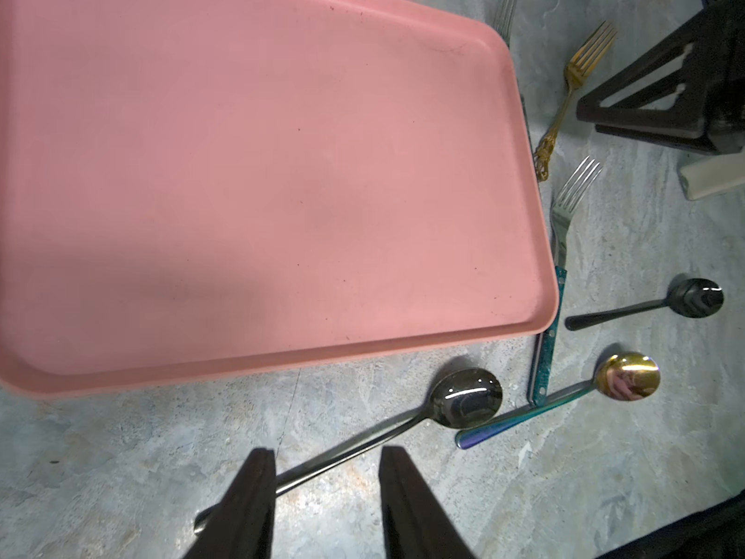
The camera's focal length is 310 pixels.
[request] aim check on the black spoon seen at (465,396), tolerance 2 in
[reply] Nope.
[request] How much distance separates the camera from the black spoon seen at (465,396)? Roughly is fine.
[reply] Approx. 8 in.
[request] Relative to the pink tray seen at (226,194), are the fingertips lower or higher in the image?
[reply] Lower.
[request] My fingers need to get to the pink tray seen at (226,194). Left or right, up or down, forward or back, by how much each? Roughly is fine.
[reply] Left 3 in / up 2 in / forward 6 in.
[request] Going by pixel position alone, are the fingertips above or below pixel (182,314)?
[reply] Below.
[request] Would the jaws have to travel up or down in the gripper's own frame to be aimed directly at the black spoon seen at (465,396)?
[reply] Down.
